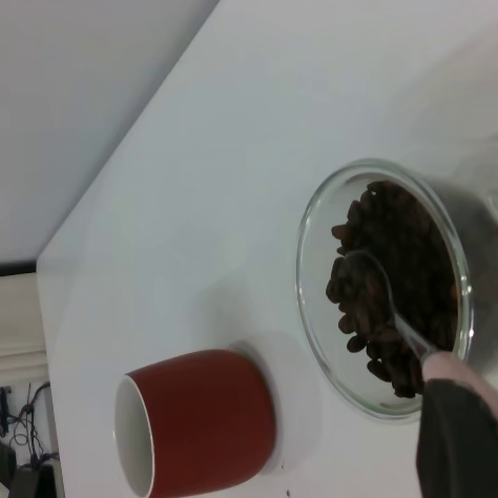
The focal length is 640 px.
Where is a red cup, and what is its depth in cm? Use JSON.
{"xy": [195, 424], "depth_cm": 38.7}
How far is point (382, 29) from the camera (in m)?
0.31
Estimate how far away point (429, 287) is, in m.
0.21
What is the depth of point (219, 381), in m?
0.41
